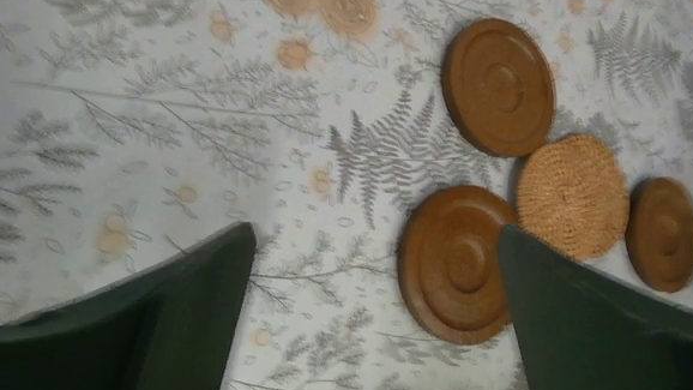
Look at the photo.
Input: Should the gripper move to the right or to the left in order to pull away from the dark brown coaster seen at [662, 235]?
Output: left
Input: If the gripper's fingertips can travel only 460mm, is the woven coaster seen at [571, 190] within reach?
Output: Yes.
